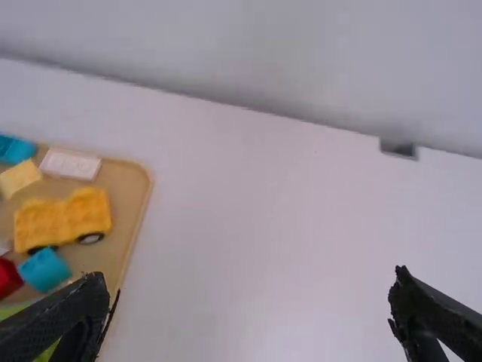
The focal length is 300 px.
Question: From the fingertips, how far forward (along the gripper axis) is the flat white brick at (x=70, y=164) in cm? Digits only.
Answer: 26.7

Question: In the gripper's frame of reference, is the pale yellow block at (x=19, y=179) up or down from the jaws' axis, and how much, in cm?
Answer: down by 7.0

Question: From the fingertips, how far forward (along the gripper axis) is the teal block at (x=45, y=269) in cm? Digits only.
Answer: 15.4

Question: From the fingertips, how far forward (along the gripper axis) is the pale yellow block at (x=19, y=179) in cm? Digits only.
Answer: 23.2

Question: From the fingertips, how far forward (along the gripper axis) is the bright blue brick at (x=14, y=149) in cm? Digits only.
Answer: 26.1

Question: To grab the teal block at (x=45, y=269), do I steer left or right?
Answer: left

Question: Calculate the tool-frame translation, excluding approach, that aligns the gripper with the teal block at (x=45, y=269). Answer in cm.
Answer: left by 20.3, then down by 13.3

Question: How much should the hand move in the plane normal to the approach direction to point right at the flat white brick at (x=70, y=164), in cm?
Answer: left by 22.1, then down by 6.5

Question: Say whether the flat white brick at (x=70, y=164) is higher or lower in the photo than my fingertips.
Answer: higher

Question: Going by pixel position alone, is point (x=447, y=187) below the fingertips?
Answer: no

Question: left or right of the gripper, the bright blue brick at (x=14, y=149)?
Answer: left

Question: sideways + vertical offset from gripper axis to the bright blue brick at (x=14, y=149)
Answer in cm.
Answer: left by 28.0, then down by 4.4

